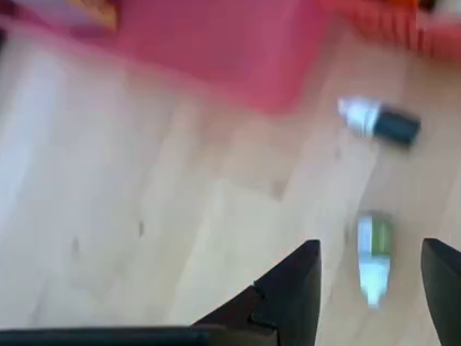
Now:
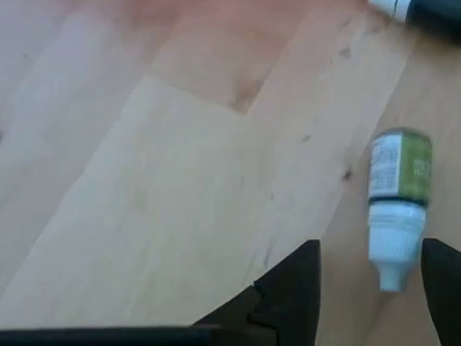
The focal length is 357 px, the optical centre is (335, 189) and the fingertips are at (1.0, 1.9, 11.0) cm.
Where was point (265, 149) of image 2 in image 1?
[294, 223]
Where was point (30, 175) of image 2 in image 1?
[164, 248]
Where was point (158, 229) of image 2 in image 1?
[239, 277]
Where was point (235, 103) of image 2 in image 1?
[273, 194]
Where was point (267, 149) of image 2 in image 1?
[296, 223]
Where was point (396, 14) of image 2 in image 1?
[365, 134]
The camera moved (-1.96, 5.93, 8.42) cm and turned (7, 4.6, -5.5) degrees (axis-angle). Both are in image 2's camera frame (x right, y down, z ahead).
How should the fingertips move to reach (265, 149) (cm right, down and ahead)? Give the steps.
Same point in image 1: (294, 223)
Lens distortion: small
Without the rotation = (294, 223) rotated by (-7, -4.6, 5.5) degrees = (258, 263)
Parallax in y = 263 - 149 = 114 px
Pixels from centre = 263 - 189 = 74 px
Depth = (focal length · move down - pixels from centre · move ahead) / parallax = (357 · 5.93 - 74 · 8.42) / 114 = (2117.01 - 623.08) / 114 = 1493.93 / 114 = 13.1 cm
Right of the camera = (x - centre x) · depth / focal length = (265 - 335) · 13.1 / 357 = -2.6 cm
Down from the camera = (y - centre y) · depth / focal length = (149 - 189) · 13.1 / 357 = -1.5 cm
From the fingertips = (right, down, depth) - fingertips = (-2.6, -1.5, 13.1) - (1.0, 1.9, 11.0) = (-3.6, -3.4, 2.1) cm
Between the fingers? no
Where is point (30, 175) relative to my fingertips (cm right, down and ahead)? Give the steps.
Same point in image 1: (164, 248)
Lens distortion: small
Without the rotation = (164, 248) rotated by (-7, -4.6, 5.5) degrees = (115, 278)
Parallax in y = 278 - 175 = 103 px
Pixels from centre = 278 - 189 = 89 px
Depth = (focal length · move down - pixels from centre · move ahead) / parallax = (357 · 5.93 - 89 · 8.42) / 103 = (2117.01 - 749.38) / 103 = 1367.63 / 103 = 13.3 cm
Right of the camera = (x - centre x) · depth / focal length = (30 - 335) · 13.3 / 357 = -11.4 cm
Down from the camera = (y - centre y) · depth / focal length = (175 - 189) · 13.3 / 357 = -0.5 cm
From the fingertips = (right, down, depth) - fingertips = (-11.4, -0.5, 13.3) - (1.0, 1.9, 11.0) = (-12.4, -2.4, 2.3) cm
Between the fingers? no
